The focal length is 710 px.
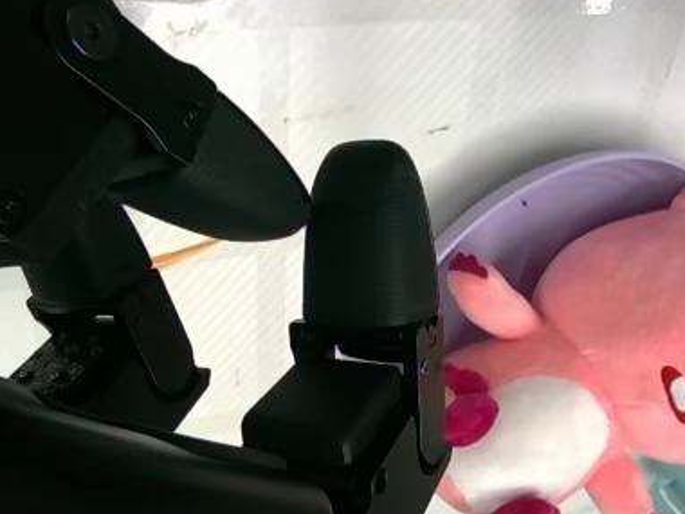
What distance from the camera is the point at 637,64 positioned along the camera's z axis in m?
0.313

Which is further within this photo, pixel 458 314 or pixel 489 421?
pixel 458 314

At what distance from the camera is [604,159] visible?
30.2cm

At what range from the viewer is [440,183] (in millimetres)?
307

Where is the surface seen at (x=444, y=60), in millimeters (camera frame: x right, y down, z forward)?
(39, -74, 279)

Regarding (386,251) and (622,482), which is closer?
(386,251)

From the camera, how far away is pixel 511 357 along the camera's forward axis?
0.309 m

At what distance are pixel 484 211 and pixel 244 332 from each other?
0.371ft

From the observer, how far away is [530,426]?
290 millimetres

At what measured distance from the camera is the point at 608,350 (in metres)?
0.293

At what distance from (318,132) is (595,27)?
123mm

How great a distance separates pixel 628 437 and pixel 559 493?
0.038m

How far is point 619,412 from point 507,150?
12.2 cm

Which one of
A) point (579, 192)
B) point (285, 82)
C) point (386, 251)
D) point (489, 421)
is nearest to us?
point (386, 251)

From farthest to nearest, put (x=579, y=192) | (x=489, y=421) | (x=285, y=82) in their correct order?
(x=579, y=192) > (x=489, y=421) > (x=285, y=82)

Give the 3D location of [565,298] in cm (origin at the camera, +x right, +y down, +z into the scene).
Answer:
(9.8, 1.9, 31.2)

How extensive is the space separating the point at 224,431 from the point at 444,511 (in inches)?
7.01

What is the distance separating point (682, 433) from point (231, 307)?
19.6 centimetres

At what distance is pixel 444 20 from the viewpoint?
0.270m

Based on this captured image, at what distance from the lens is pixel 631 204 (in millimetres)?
343

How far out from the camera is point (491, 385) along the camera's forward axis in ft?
0.994

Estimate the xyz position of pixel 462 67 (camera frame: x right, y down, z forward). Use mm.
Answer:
(46, -73, 283)

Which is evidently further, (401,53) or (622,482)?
(622,482)
